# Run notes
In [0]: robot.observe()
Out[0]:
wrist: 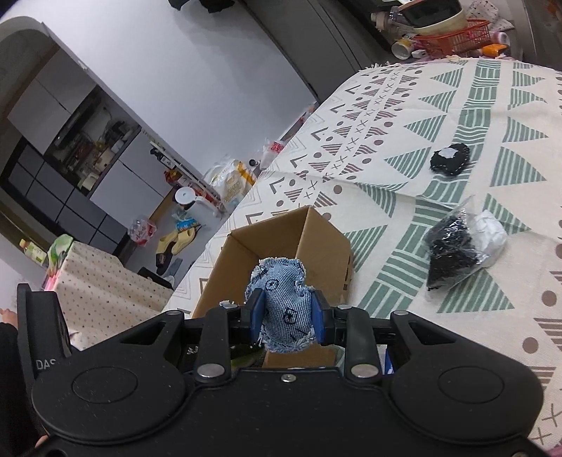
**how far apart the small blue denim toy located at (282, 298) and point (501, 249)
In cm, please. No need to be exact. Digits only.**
21

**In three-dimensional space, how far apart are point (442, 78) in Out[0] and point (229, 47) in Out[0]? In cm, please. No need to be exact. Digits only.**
126

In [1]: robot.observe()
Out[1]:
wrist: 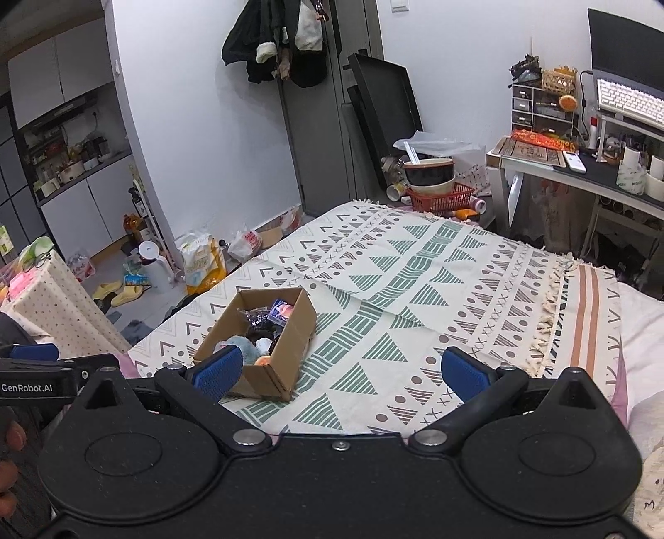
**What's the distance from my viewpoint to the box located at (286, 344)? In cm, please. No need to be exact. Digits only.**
47

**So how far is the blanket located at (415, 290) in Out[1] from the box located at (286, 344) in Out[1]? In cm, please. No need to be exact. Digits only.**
29

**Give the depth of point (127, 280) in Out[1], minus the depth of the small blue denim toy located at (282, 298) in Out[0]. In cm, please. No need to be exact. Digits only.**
143

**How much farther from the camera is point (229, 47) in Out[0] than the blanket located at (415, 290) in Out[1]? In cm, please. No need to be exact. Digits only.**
56

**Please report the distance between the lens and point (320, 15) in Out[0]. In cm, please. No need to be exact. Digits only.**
95

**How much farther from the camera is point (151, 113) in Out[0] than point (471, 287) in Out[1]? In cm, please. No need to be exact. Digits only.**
49

